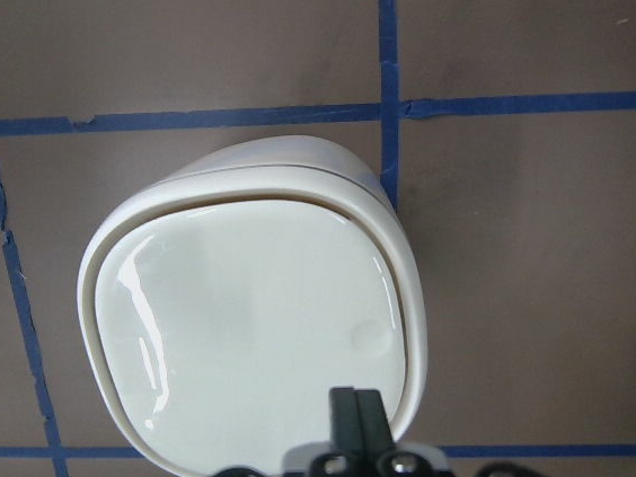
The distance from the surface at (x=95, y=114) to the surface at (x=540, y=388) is three hundred thirty-four millimetres.
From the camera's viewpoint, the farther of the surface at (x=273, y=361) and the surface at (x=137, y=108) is the surface at (x=137, y=108).
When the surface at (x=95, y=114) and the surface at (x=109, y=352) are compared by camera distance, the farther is the surface at (x=95, y=114).
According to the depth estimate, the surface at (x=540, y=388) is three hundred fifty-three millimetres from the camera.
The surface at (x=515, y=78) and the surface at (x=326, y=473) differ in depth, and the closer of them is the surface at (x=326, y=473).
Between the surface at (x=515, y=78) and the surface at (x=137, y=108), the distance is two hundred seventeen millimetres.
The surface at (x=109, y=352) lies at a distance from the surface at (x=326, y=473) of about one hundred nineteen millimetres.
